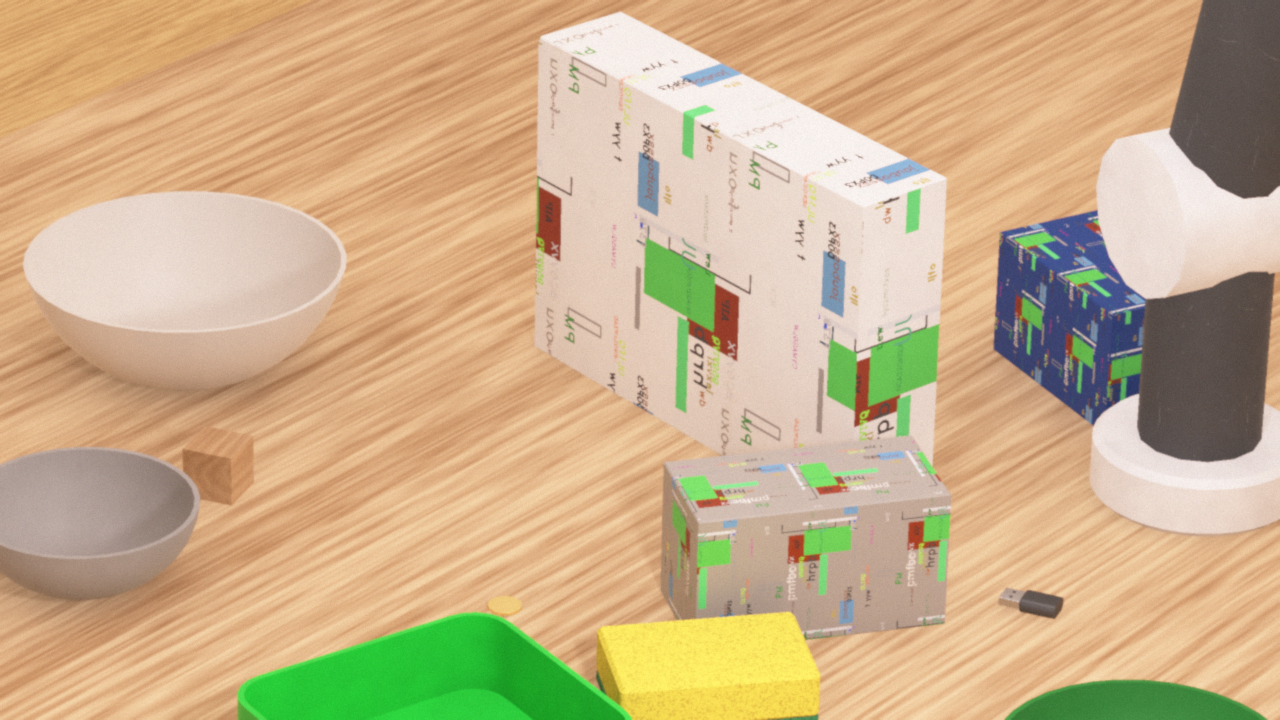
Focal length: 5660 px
Of the coin at 504,605 and pixel 905,138, the one in front from the camera's view is the coin at 504,605.
The distance between the lens and the block at 220,464 is 3.1 m.
The camera is separated from the sponge at 710,669 by 2.9 m.
The z-distance from the camera to the plug at 1032,602 is 3.0 m.
Pixel 817,346 has a depth from the camera of 3.0 m.
In this image, the depth of pixel 909,346 is roughly 3.0 m.
The estimated depth of pixel 817,430 from the camera is 3.1 m.
Measured from the camera, pixel 918,221 is 3.0 m away.
